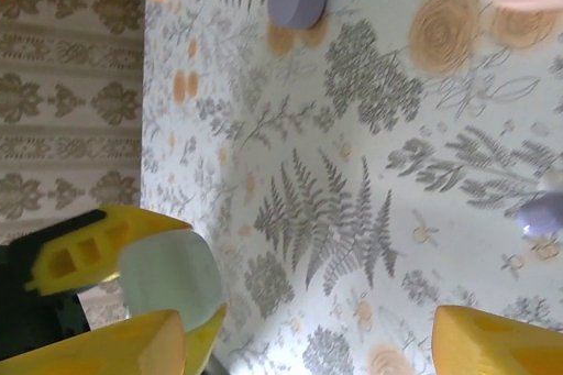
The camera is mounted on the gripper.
Can you tell me which way the gripper should slide sideways to avoid the lilac bud?
Options: left | right
left

Does a forward move of 11 centimeters leave the gripper's fingertips short of the lilac bud?
Options: Yes | No
No

